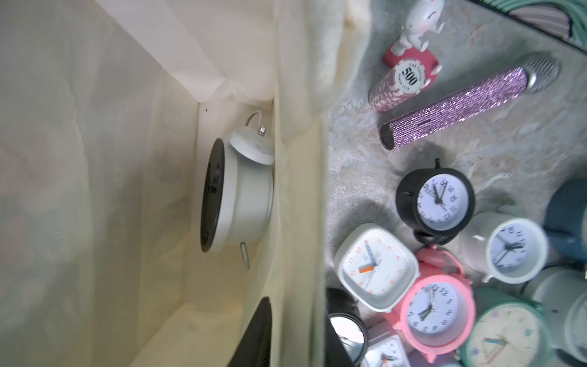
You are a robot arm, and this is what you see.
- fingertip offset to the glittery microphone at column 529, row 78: Right: 12.1 in, up: 3.4 in, forward: 9.1 in.
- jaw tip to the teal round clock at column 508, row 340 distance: 16.0 in.
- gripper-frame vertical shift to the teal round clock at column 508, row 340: Down: 9.1 in.
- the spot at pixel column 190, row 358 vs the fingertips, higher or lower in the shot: Lower.
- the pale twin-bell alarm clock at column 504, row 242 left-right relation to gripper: Right.
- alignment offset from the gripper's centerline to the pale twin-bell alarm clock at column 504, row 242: Right: 11.8 in, down: 4.2 in.
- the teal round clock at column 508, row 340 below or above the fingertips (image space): Below.
